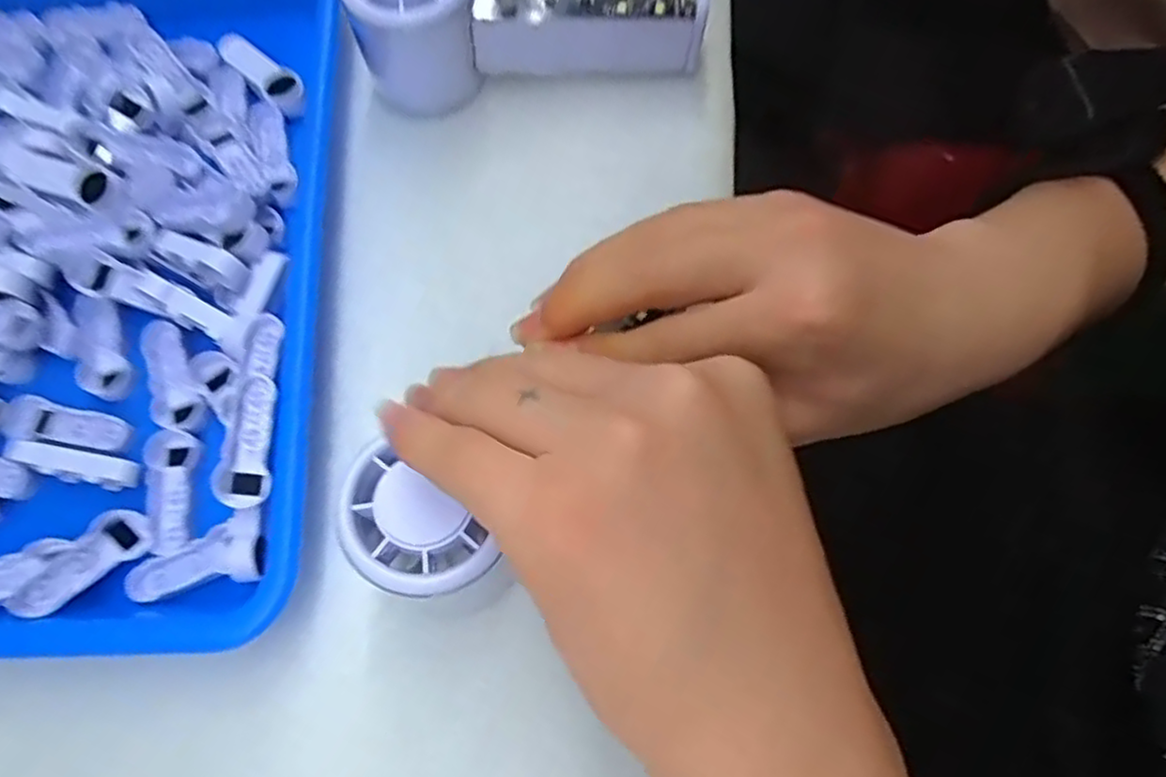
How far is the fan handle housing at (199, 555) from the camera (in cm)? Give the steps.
Edges: (127, 576), (259, 547)
Actual size ≈ 5.2 cm
Size in pixels = √((259 - 127)² + (576 - 547)²) = 135 px
Focal length ≈ 710 px
Depth = focal length · actual size / size in pixels = 710 · 5.2 / 135 = 27.3 cm
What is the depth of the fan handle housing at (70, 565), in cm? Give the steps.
Edges: (10, 614), (146, 517)
Actual size ≈ 6.3 cm
Size in pixels = √((146 - 10)² + (614 - 517)²) = 167 px
Depth = focal length · actual size / size in pixels = 710 · 6.3 / 167 = 26.8 cm
